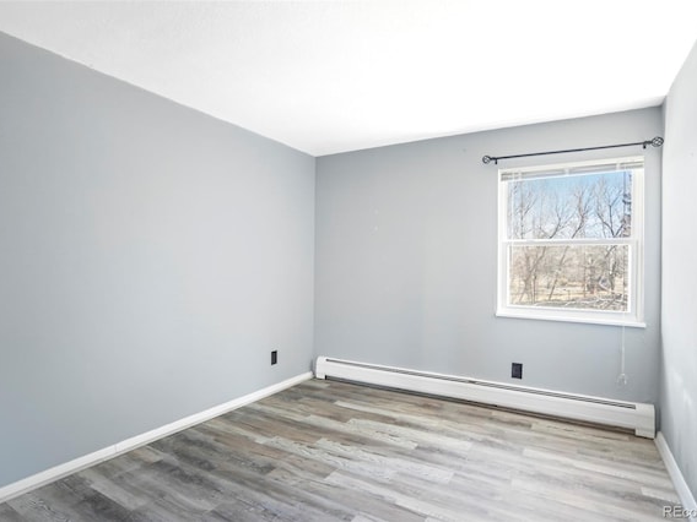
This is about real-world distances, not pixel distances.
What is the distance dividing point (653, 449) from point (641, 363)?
1.87 ft

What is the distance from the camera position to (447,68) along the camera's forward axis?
2278mm

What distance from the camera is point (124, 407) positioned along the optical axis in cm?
251

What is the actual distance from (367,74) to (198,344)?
2.23m

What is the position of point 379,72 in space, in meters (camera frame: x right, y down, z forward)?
(0.19, -1.12, 2.35)

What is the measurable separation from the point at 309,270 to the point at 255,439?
6.15 ft

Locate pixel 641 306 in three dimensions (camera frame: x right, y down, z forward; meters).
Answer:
(2.10, 0.33, 2.84)

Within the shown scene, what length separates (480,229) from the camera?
11.1 ft

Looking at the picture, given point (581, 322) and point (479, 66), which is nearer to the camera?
point (479, 66)

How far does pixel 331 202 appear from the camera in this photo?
4145mm

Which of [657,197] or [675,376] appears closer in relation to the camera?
[675,376]

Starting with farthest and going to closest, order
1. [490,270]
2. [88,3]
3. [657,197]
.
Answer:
[490,270], [657,197], [88,3]

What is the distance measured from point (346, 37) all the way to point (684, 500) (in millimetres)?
2816

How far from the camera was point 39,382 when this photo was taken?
211 centimetres

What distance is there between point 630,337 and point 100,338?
3.54 meters

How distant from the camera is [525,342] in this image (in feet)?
10.5

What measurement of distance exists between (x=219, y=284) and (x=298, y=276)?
1.02 meters

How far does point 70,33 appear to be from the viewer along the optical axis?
1.98m

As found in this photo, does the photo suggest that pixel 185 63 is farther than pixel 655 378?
No

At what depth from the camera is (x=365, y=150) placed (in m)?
3.96

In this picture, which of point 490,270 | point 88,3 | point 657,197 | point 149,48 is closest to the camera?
point 88,3

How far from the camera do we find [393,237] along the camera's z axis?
3803 millimetres

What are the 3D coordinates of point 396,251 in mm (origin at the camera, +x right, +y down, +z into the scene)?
(461, -88, 3782)
